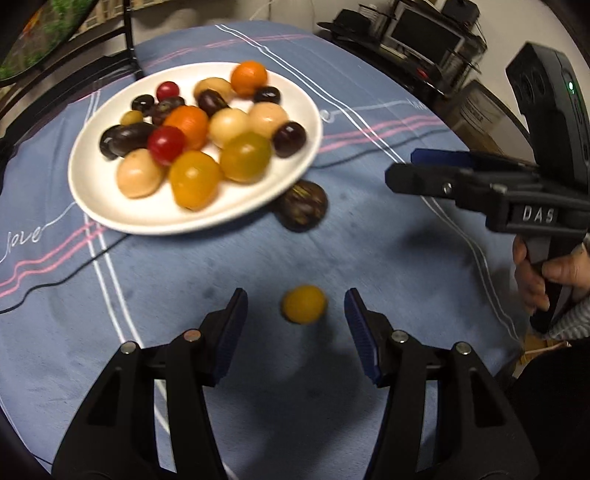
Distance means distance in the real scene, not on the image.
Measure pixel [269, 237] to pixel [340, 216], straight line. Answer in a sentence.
My estimate is 0.062 m.
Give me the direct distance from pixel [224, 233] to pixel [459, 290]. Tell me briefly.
Straight line: 0.222 m.
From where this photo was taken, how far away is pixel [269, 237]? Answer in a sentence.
The camera is 0.171 m from pixel [269, 237].
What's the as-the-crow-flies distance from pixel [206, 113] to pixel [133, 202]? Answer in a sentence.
It comes to 0.102 m.
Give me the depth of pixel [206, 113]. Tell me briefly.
Maybe 0.175 m.
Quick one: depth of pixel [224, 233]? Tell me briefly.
0.165 m or so.
